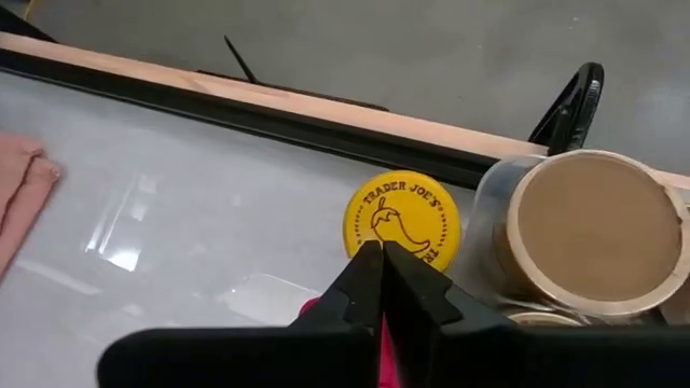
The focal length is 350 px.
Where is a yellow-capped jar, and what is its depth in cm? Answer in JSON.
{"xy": [401, 219], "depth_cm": 14.4}
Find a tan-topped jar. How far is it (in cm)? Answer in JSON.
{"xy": [588, 237], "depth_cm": 12.3}
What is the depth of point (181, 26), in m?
1.491
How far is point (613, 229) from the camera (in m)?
0.122
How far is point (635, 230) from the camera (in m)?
0.121
